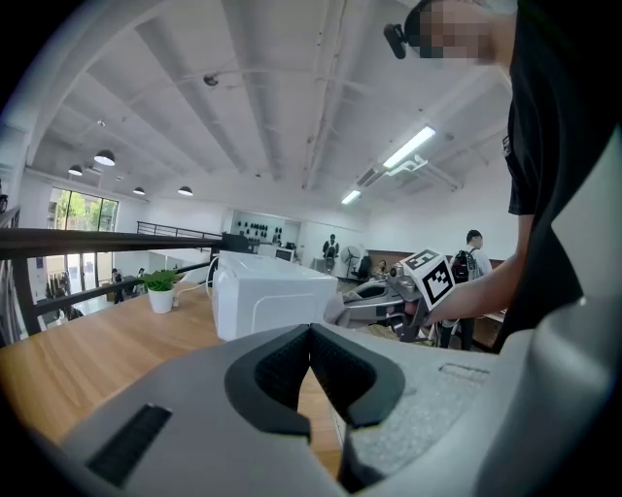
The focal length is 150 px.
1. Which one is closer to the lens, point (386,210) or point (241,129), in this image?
That would be point (241,129).
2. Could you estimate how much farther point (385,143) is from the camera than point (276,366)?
Around 236 centimeters, I think.
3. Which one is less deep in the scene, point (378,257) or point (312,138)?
Looks like point (312,138).
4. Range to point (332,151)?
Around 321 centimeters.
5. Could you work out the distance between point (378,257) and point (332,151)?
It comes to 355 centimeters.
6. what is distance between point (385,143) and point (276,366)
Straight line: 362 centimeters.
